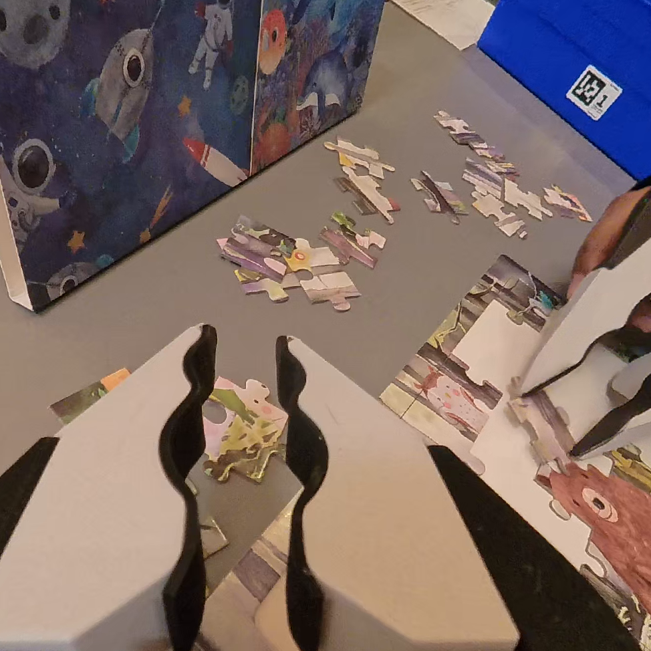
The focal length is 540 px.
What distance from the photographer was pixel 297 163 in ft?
1.099

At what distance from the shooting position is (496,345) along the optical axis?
11.91 inches

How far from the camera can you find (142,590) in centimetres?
6.3

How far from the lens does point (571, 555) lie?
0.227 metres

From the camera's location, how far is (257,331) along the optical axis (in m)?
0.232

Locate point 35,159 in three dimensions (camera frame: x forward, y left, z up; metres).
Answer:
(0.165, 0.092, 0.051)

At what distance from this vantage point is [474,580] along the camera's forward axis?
0.071 metres

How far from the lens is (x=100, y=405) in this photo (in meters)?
0.098

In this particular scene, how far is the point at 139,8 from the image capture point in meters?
0.187

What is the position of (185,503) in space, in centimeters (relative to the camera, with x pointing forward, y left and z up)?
(7.7, 2.2, -2.7)

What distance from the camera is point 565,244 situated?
1.360 ft
